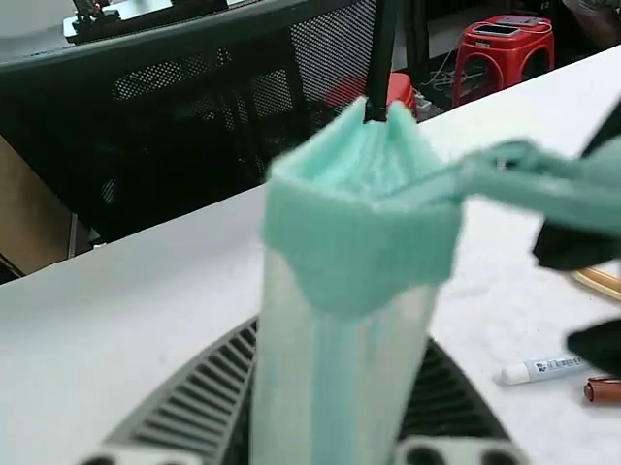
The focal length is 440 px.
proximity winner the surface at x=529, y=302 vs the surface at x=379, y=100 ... surface at x=529, y=302
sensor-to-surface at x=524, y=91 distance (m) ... 0.597
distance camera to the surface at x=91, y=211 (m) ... 0.674
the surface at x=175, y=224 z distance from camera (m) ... 0.524
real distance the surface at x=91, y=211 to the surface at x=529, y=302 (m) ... 0.612
